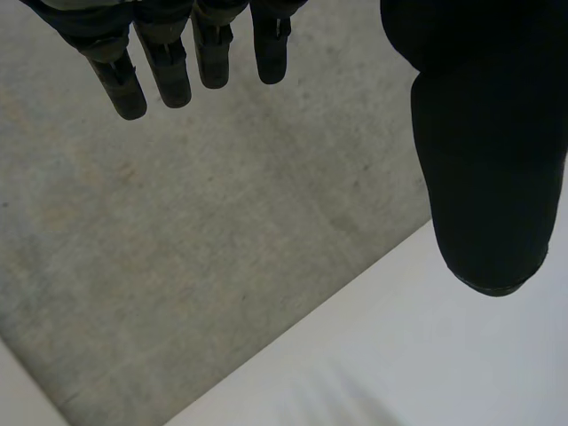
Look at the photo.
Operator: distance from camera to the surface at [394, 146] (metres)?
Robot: 0.719 m
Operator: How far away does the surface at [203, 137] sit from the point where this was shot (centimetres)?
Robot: 64.4 cm
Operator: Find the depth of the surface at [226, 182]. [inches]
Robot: 25.6 in
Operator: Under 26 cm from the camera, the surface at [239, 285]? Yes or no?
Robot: no
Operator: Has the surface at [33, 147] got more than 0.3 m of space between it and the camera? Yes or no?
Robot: yes
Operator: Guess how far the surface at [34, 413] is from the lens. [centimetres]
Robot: 53.2 cm
